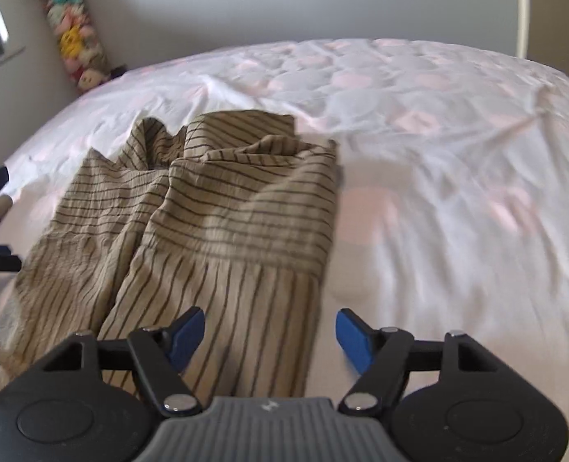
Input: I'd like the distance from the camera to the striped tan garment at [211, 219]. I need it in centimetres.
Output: around 24.2 cm
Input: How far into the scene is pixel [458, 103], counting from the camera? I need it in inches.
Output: around 14.9 in
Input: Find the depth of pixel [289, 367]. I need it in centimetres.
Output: around 16.6 cm
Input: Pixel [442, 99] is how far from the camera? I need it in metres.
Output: around 0.390 m
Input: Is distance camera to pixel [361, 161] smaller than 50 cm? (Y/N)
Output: Y
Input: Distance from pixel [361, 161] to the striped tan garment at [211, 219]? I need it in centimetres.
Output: around 16.3 cm
